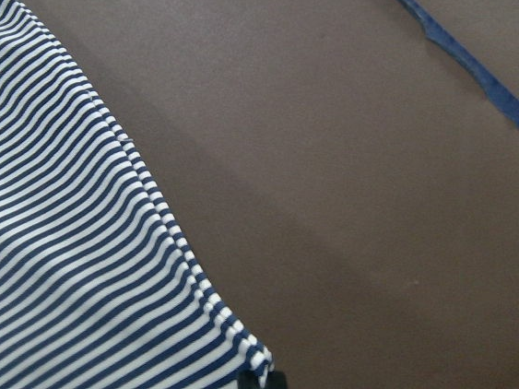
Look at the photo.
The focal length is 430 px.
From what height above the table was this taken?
20.8cm

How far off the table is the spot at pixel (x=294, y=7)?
0.0cm

